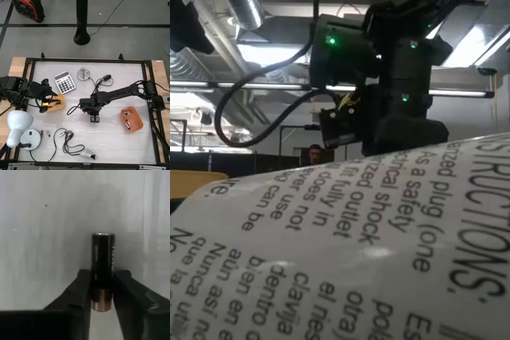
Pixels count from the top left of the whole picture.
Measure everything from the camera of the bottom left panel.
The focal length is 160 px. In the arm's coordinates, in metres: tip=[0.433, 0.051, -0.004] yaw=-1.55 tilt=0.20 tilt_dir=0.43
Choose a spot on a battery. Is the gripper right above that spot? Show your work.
Battery: pixel (103, 255)
Where the gripper would land: (102, 278)
Offset right in the image ≈ 0.000 m
Offset up in the image ≈ 0.018 m
Image right, in the arm's axes = (cos(yaw), sin(yaw)) = (cos(-1.55), sin(-1.55)) = (0.021, -1.000)
Image up, in the arm's axes = (-sin(yaw), cos(yaw)) = (1.000, 0.021)
Move = offset right × image right + offset up × image up = 0.000 × (0.021, -1.000) + 0.018 × (1.000, 0.021) = (0.018, 0.000) m
Target = tip + move = (0.433, 0.051) + (0.018, 0.000) = (0.451, 0.051) m
Length of the move = √(0.018² + 0.000²) = 0.018 m
Lined up (within 0.02 m)? 0.018 < 0.02, so yes
